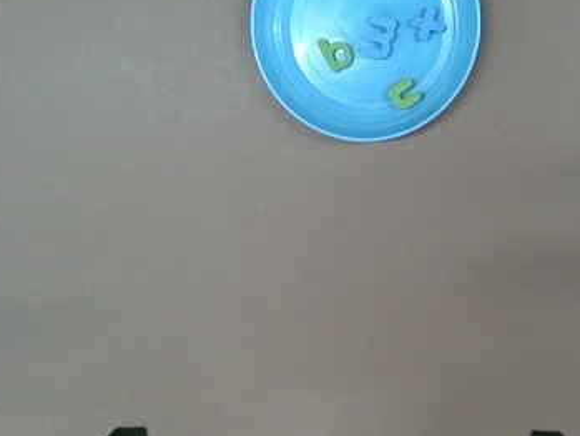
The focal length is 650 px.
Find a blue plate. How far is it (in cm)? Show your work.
Location: (364, 4)
Edge pixels: (251, 22), (479, 22)
Size in pixels = 479 − 251 = 228 px
Physical size ≈ 19.8 cm
Distance = focal length × physical size / size in pixels = 650 × 19.8 / 228 = 56.4 cm
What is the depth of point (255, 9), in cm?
55.7
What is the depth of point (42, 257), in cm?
63.3
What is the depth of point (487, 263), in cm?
61.5
